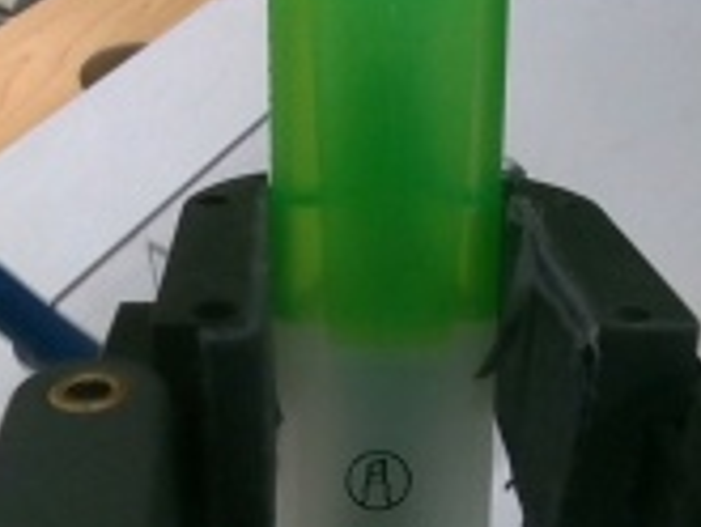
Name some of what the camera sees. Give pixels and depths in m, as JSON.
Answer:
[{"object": "green-capped highlighter", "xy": [384, 325], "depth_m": 0.100}]

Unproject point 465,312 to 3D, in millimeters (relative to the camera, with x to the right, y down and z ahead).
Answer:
(12, 5, 101)

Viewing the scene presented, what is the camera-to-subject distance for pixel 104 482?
67 mm

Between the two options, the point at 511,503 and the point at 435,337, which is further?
the point at 511,503

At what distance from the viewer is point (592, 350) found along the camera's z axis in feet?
0.269

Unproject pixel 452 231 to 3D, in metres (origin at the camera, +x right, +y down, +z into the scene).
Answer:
(0.011, -0.003, 0.099)

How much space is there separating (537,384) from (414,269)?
18 mm

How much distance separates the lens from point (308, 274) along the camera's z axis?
101mm

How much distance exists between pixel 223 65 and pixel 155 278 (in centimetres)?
13.5

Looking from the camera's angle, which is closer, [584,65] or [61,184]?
[61,184]

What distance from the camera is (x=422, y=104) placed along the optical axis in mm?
96

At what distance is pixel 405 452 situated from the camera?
0.332ft

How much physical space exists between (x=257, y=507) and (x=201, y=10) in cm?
41.0

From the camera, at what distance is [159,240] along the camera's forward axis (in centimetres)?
34.9

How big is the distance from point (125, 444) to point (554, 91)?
37.5cm

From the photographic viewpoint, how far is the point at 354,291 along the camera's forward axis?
100mm

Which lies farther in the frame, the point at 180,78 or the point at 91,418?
the point at 180,78

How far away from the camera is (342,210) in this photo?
9.9 centimetres
